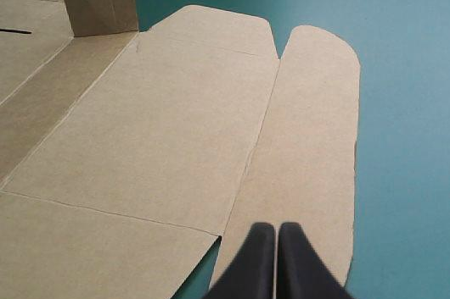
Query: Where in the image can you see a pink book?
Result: not in frame
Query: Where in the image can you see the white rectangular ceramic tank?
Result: no white rectangular ceramic tank in view
